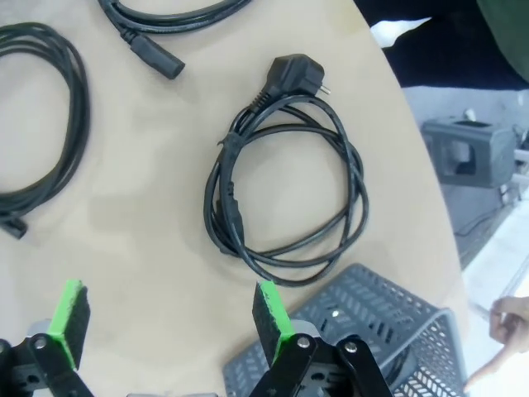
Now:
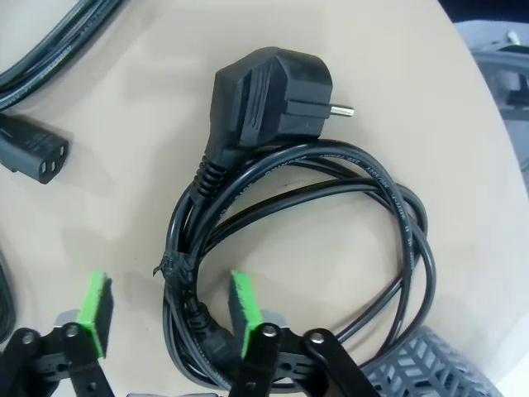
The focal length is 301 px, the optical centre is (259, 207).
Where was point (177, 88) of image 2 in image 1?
[291, 40]
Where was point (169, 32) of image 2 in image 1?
[295, 10]
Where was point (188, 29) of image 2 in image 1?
[307, 13]
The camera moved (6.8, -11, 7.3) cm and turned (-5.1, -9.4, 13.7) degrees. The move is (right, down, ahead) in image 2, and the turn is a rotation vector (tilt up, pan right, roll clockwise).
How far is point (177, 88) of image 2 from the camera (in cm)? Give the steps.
Same point in image 1: (291, 40)
Lens distortion: too large to triangulate
Depth ≈ 14.0 cm
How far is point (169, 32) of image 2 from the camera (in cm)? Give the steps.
Same point in image 1: (295, 10)
Lens distortion: too large to triangulate
Depth ≈ 13.1 cm
